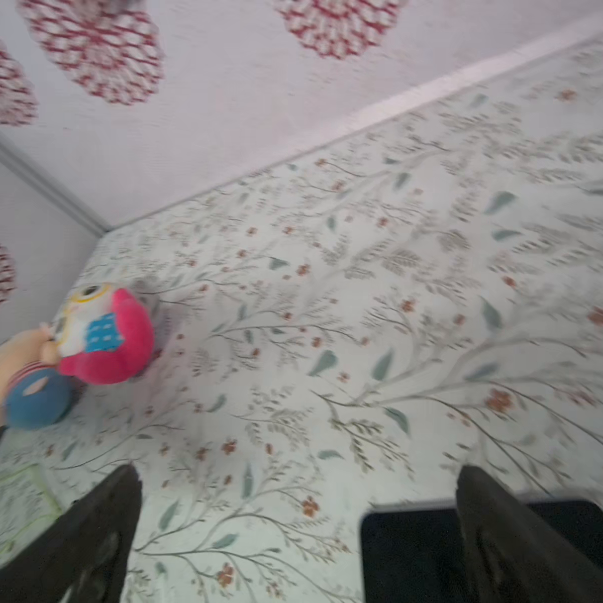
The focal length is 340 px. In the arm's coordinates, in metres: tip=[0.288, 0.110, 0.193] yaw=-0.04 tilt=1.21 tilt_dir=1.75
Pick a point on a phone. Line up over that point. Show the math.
Phone: pixel (412, 553)
Spot straight below the gripper: (444, 548)
Error right in the image ~ -0.020 m
Error up in the image ~ -0.002 m
Image right, in the arm's axes = (cos(yaw), sin(yaw)) = (cos(-0.04), sin(-0.04)) = (0.999, -0.040)
Image up, in the arm's axes = (-sin(yaw), cos(yaw)) = (0.040, 0.999)
Move = error right * image right + error up * image up = -0.020 * (0.999, -0.040) + (-0.002) * (0.040, 0.999) = (-0.020, -0.001) m
Goal = tip + move = (0.288, 0.110) + (-0.020, -0.001) = (0.268, 0.109) m
Distance to move = sqrt((-0.020)**2 + (-0.001)**2) = 0.02002 m
Lined up to begin with (within 0.02 m)? 0.02002 >= 0.02, so no
